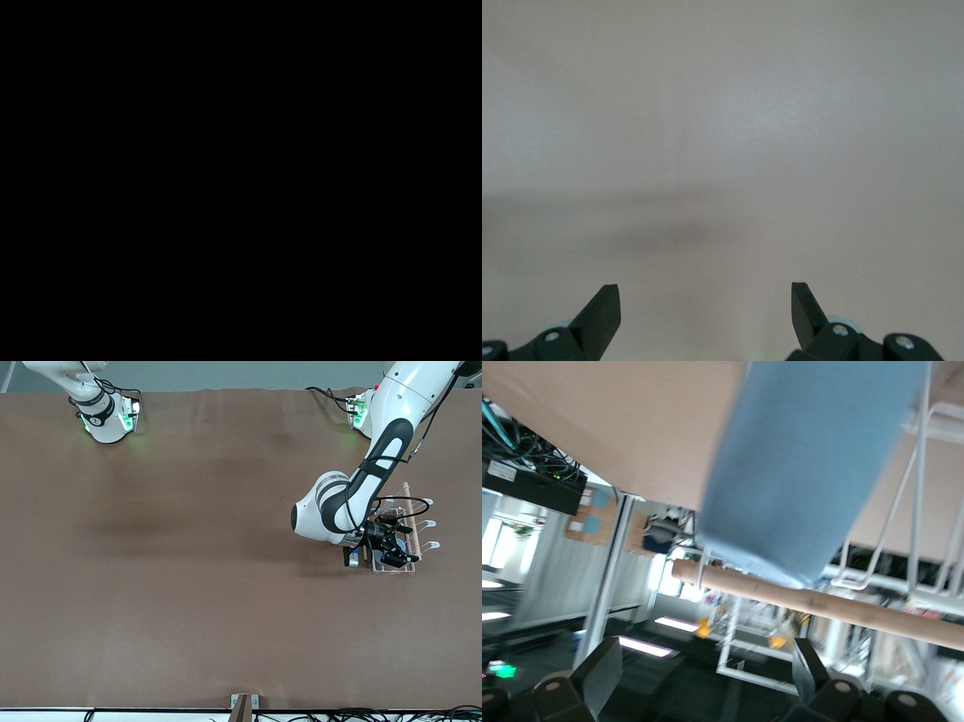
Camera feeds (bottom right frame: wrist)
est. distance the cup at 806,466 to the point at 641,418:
341 millimeters
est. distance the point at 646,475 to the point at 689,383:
391 millimeters
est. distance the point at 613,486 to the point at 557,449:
233 millimeters
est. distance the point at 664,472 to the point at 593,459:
168 millimeters
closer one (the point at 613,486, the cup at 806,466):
the cup at 806,466
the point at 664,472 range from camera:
591 millimeters
